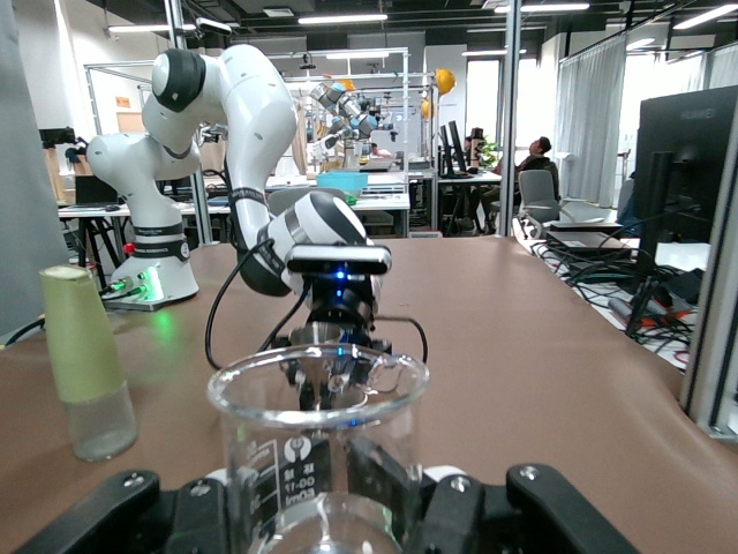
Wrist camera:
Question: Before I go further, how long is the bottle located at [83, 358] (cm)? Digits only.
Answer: 24.0

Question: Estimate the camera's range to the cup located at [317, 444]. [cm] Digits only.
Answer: 10.5

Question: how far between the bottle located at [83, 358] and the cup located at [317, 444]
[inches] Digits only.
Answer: 20.2

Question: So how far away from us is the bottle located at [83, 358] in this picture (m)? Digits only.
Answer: 0.505

